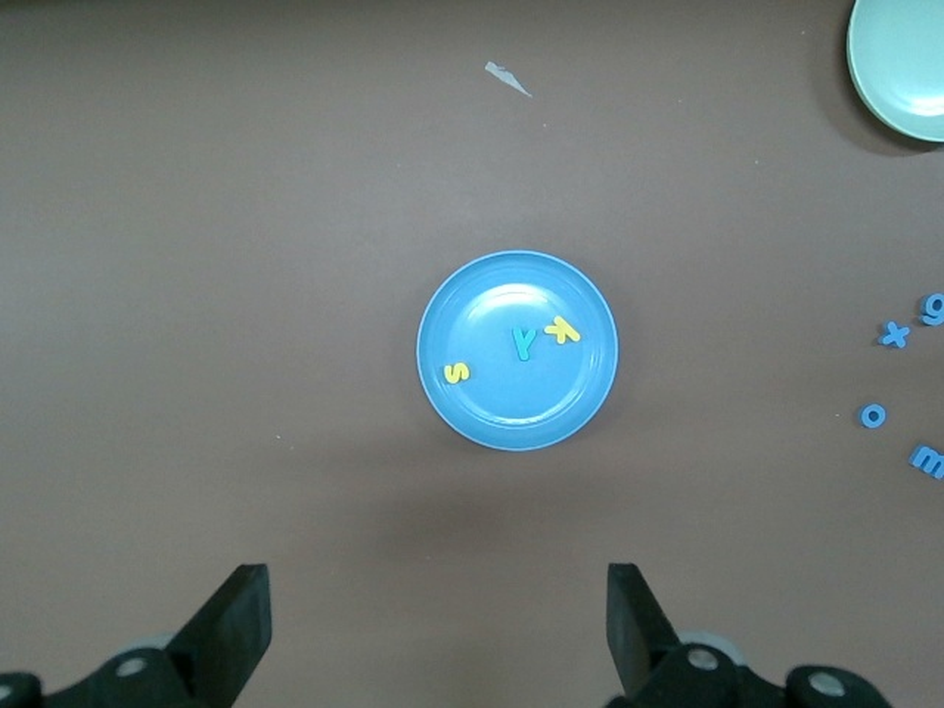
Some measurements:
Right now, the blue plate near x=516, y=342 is 42 centimetres from the gripper tips.
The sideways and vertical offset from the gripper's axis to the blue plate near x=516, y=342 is 5 centimetres to the right and 4 centimetres up.
